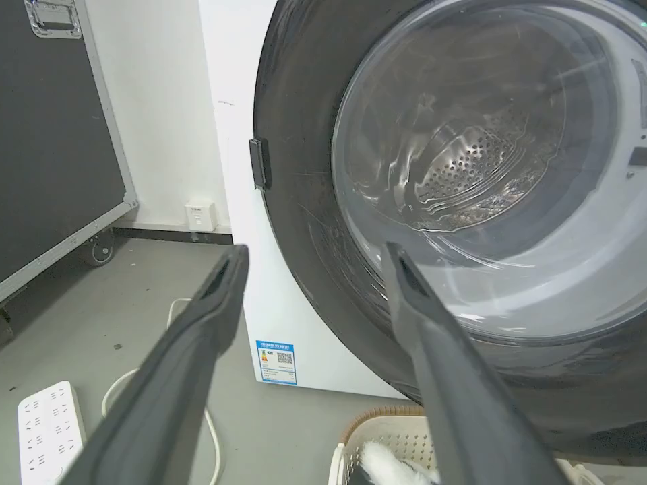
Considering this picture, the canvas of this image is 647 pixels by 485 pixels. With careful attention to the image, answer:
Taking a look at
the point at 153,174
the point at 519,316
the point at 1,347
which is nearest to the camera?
the point at 519,316

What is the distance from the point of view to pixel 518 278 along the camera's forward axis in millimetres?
456

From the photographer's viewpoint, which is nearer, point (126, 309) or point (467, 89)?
point (467, 89)

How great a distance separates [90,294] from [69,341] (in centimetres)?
18.9

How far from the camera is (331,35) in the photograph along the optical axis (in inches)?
12.93

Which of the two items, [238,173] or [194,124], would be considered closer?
[238,173]

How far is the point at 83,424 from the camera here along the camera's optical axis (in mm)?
598

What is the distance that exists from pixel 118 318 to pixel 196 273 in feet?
0.78

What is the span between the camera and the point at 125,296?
93.5 centimetres

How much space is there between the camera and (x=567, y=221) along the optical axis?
41.1 cm

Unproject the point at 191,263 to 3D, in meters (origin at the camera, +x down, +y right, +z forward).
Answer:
(0.067, -0.427, 1.078)

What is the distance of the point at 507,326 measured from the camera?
1.533ft

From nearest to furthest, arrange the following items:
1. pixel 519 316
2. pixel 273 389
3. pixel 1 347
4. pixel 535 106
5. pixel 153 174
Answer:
pixel 535 106 → pixel 519 316 → pixel 273 389 → pixel 1 347 → pixel 153 174

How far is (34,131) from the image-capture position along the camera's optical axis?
0.75 meters

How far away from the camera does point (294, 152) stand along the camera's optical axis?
384 mm

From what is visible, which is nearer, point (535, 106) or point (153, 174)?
point (535, 106)

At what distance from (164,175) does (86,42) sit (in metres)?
0.41

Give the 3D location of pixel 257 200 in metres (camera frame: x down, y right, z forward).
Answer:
(-0.056, -0.087, 0.440)

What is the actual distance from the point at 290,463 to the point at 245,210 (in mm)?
412

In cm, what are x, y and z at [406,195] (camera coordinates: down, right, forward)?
(-6.4, 11.3, 44.6)

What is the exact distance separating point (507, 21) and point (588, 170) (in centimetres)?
19.6

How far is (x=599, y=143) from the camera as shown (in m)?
0.36

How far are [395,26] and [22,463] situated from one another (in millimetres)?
829
